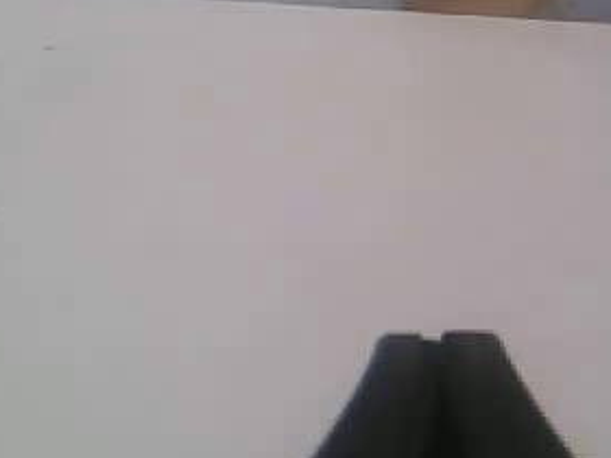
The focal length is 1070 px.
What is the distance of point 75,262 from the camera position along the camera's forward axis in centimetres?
44.8

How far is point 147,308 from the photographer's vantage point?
42.4 centimetres

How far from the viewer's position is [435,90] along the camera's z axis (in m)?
0.574

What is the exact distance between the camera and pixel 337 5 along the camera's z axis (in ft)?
2.281

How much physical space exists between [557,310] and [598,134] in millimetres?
151

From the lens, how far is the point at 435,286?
1.416 feet

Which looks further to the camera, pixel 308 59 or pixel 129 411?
pixel 308 59

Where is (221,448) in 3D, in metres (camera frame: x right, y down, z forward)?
(-0.026, 0.071, 0.367)

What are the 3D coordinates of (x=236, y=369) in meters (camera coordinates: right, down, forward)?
(-0.024, 0.049, 0.396)

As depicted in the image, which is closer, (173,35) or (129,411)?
(129,411)

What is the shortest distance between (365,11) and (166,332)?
1.086ft

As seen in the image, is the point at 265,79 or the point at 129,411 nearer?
the point at 129,411

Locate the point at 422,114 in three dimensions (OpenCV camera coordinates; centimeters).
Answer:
(6.0, -5.9, 55.0)

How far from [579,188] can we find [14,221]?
249mm

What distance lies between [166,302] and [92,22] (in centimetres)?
27.2

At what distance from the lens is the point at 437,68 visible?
0.596m

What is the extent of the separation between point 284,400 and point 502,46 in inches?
12.45

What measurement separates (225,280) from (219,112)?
5.45 inches

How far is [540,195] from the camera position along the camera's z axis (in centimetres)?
48.7

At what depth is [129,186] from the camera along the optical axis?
49.2 centimetres

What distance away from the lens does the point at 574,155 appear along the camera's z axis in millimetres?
517
